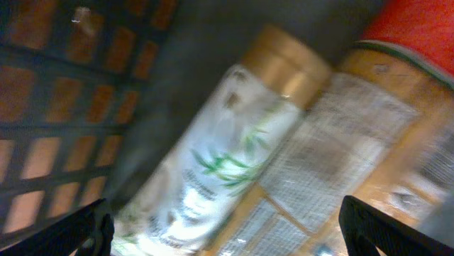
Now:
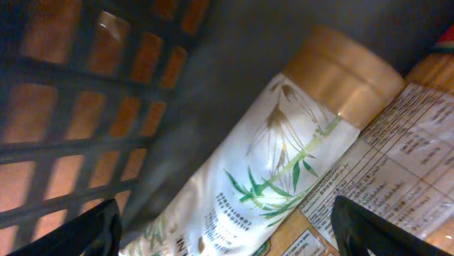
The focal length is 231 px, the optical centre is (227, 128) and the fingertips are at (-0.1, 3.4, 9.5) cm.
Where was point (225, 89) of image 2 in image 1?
[193, 79]
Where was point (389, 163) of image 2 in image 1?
[326, 137]
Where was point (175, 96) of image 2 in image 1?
[148, 85]
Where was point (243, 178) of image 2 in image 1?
[207, 151]
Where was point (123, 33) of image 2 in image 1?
[97, 28]
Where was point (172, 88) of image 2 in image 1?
[145, 78]
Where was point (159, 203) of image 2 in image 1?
[132, 186]
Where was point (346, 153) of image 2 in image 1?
[293, 129]
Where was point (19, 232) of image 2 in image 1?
out of view
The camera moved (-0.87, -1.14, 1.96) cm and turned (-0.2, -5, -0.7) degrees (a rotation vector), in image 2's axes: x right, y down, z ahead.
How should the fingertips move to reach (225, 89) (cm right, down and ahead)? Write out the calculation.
Same point in image 1: (193, 79)
Lens distortion: small, but the shift is too small to rely on once the turn is undone
Depth: about 16.4 cm
Right of the camera = (x - centre x) * depth / focal length = (225 - 227) * 16.4 / 231 = -0.1 cm
Down from the camera = (y - centre y) * depth / focal length = (89 - 128) * 16.4 / 231 = -2.8 cm
Offset = (right, down, depth) - fingertips = (-0.1, -2.8, 16.4) - (-0.1, 3.4, 9.5) = (0.0, -6.2, 6.9) cm
Is that point where the fingertips would close? no
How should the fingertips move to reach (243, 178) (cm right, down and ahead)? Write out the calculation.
Same point in image 1: (207, 151)
Lens distortion: small
Without the rotation = (207, 151) rotated by (0.2, 5, 0.7) degrees = (227, 150)
Disparity in y = 150 - 178 = -28 px
Pixels from centre = 150 - 128 = 22 px
Depth = (focal length * move down - pixels from centre * move ahead) / disparity = (231 * (-1.14) - 22 * 1.96) / (-28) = (-263.34 - 43.12) / (-28) = -306.46 / (-28) = 10.9 cm
Right of the camera = (x - centre x) * depth / focal length = (243 - 227) * 10.9 / 231 = 0.8 cm
Down from the camera = (y - centre y) * depth / focal length = (178 - 128) * 10.9 / 231 = 2.4 cm
Offset = (right, down, depth) - fingertips = (0.8, 2.4, 10.9) - (-0.1, 3.4, 9.5) = (0.9, -1.0, 1.4) cm
Is that point where the fingertips would close? no
